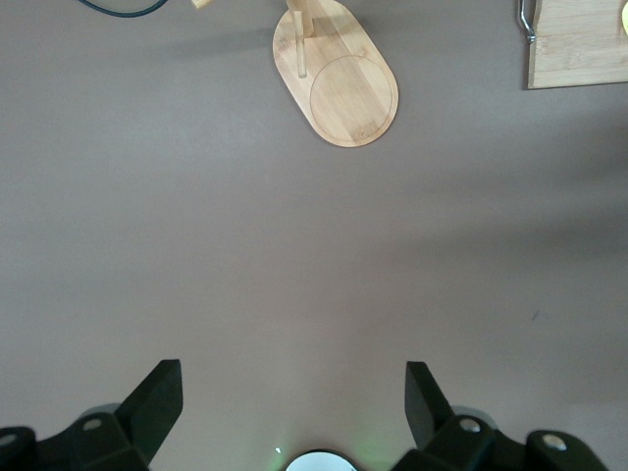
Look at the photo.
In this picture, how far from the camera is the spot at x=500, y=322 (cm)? 63.5
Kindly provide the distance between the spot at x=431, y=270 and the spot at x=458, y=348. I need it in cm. 15.2
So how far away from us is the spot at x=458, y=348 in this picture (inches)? 25.6
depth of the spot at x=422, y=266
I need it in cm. 61.9
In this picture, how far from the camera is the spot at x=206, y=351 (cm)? 67.2
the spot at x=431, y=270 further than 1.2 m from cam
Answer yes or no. No.
